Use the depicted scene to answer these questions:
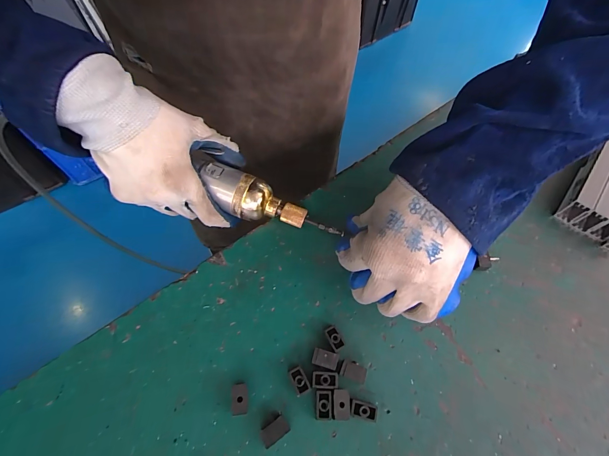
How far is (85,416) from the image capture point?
0.211m

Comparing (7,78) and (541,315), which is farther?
(541,315)

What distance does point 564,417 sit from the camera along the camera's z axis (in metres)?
0.218

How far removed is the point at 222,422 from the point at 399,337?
0.146 meters

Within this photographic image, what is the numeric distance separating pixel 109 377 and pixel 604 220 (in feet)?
1.415

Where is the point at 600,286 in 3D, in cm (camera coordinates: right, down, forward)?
(26.5, 5.2, 27.0)

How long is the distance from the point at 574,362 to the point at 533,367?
0.033 m

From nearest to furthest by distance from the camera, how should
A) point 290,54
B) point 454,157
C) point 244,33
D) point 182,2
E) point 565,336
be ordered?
point 454,157 → point 565,336 → point 182,2 → point 244,33 → point 290,54

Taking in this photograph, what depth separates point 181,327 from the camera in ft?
0.794

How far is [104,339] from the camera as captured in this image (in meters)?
0.236

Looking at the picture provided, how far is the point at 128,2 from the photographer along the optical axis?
0.311m

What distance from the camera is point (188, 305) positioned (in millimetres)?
250

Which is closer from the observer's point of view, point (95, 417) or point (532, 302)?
point (95, 417)

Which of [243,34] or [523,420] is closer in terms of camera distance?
[523,420]

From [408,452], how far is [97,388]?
8.86 inches

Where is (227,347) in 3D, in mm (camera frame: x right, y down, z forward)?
(-60, 94, 236)

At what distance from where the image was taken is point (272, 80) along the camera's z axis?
1.260 feet

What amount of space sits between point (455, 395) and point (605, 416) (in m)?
0.110

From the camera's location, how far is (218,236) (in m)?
0.697

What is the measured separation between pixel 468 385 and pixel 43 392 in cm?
31.1

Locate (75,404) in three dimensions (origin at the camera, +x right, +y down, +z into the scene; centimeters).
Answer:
(-16.3, 12.5, 21.4)

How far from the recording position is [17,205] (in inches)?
49.89

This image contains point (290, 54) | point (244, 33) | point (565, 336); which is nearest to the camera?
point (565, 336)
